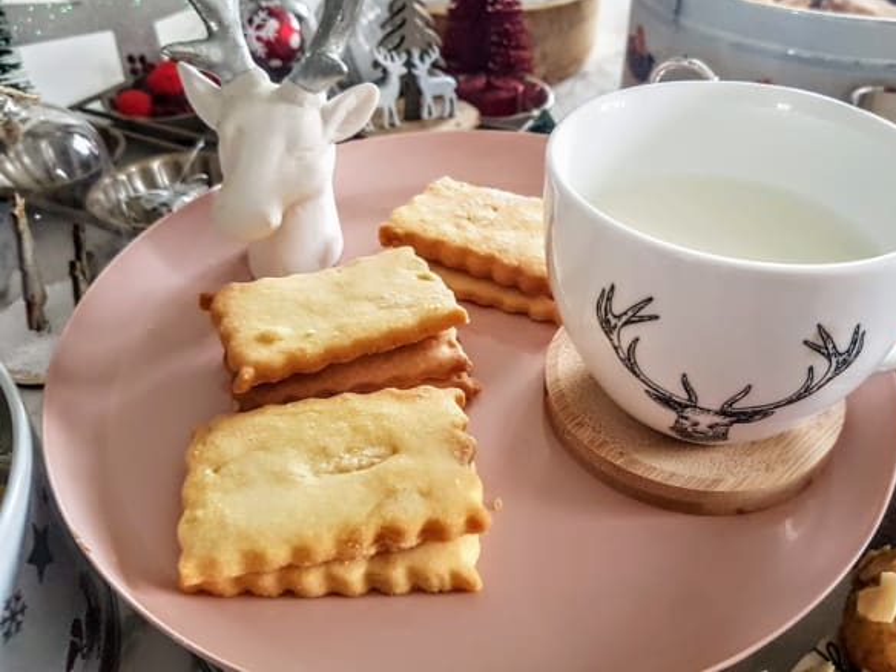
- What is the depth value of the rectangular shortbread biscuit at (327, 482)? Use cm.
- Along the camera's viewing axis, the rectangular shortbread biscuit at (327, 482) is 38.0 cm out.
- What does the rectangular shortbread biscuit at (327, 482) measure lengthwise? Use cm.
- Measured along its longest side, the rectangular shortbread biscuit at (327, 482) is about 7.8 cm.
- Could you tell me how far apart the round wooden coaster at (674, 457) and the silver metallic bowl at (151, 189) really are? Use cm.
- Measured point to point, the round wooden coaster at (674, 457) and the silver metallic bowl at (151, 189) are 26.5 cm apart.
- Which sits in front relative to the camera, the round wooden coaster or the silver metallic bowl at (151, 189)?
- For the round wooden coaster versus the silver metallic bowl at (151, 189), closer to the camera is the round wooden coaster.
